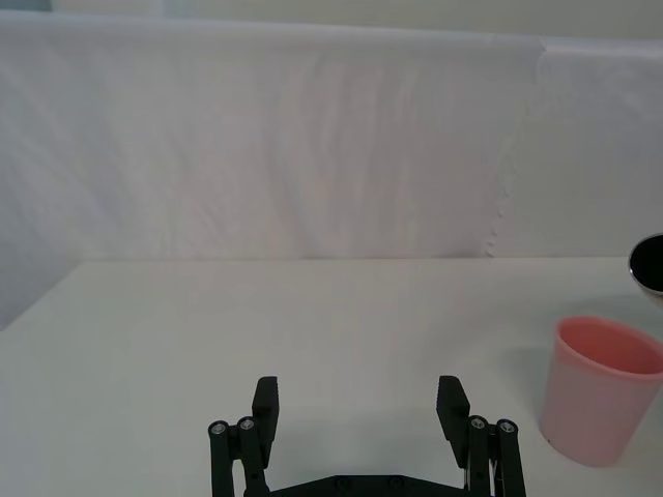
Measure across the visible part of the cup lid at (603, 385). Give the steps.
Actual size ~ 10.8 cm
Edges: (589, 465), (615, 322)
Apparent size = sqrt((615 - 589)**2 + (465 - 322)**2) = 145 px
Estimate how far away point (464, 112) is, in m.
0.532
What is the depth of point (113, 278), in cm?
53.7
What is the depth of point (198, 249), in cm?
58.9
